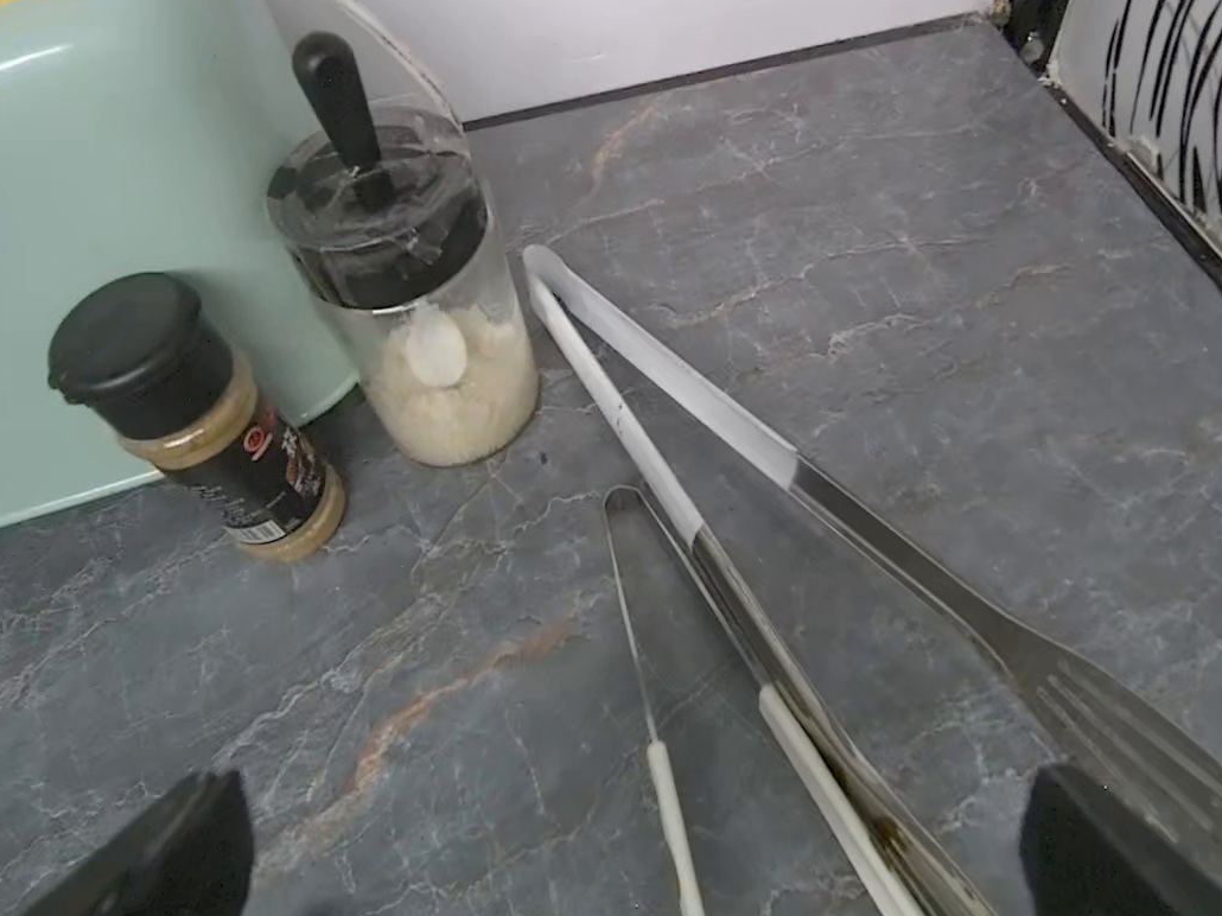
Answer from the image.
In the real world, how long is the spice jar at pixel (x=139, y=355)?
roughly 0.11 m
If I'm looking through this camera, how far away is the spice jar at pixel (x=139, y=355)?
roughly 0.21 m
